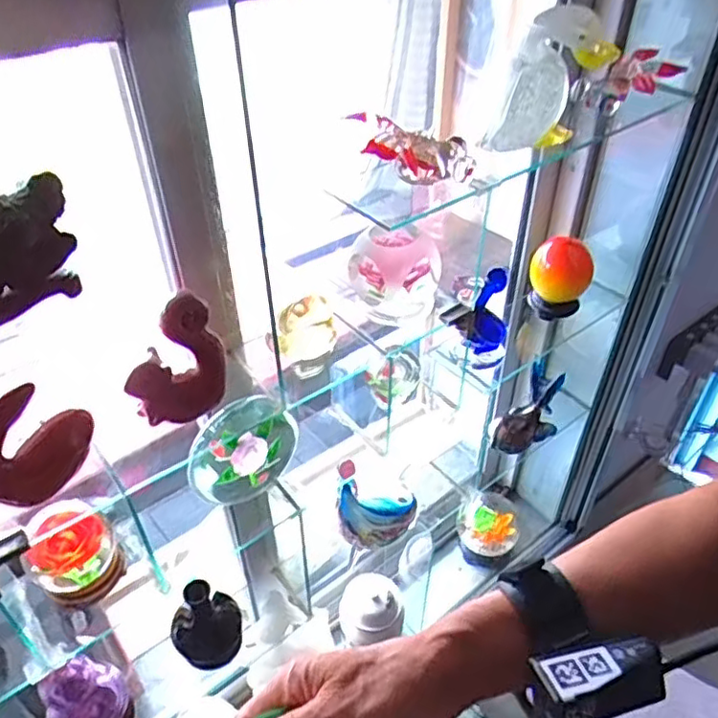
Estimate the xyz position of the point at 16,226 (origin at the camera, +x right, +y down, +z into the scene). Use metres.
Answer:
(-0.212, -0.082, 0.389)

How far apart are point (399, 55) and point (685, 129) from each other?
1284mm

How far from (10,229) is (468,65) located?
808 mm

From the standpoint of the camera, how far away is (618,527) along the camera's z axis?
38.0 cm

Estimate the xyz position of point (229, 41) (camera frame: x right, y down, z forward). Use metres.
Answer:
(-0.204, -0.499, 0.987)

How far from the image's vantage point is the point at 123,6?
400 mm

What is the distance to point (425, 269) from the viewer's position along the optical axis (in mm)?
604

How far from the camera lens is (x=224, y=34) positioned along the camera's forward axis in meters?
0.980

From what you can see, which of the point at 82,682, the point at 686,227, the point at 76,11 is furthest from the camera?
the point at 686,227

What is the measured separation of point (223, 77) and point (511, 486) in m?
0.916

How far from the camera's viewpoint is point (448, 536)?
1.173 m

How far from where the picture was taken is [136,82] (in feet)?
1.427

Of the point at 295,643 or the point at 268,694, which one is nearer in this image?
the point at 268,694

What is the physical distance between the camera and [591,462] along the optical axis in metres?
1.201

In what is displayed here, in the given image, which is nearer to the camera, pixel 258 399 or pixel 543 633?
pixel 543 633

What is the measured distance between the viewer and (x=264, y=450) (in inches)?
24.15

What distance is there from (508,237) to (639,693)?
0.791m

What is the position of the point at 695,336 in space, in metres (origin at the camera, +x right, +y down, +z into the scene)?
(0.614, -0.041, 1.146)

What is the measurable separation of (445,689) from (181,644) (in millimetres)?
454

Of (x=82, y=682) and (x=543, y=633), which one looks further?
(x=82, y=682)

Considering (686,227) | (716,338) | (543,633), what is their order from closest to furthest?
(543,633) → (686,227) → (716,338)

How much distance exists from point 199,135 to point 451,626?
38.2cm

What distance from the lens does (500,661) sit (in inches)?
13.66
